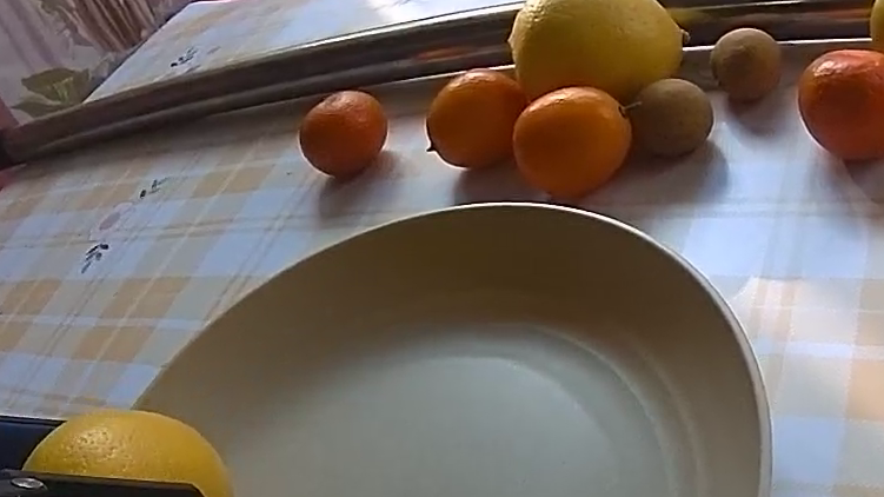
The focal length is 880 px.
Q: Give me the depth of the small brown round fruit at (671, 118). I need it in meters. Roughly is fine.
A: 0.29
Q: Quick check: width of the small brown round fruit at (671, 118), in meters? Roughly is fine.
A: 0.03
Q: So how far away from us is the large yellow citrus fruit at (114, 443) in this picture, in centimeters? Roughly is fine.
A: 20
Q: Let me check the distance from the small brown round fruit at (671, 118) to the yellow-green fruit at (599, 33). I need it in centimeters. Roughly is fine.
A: 4
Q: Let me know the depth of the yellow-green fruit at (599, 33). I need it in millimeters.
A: 290
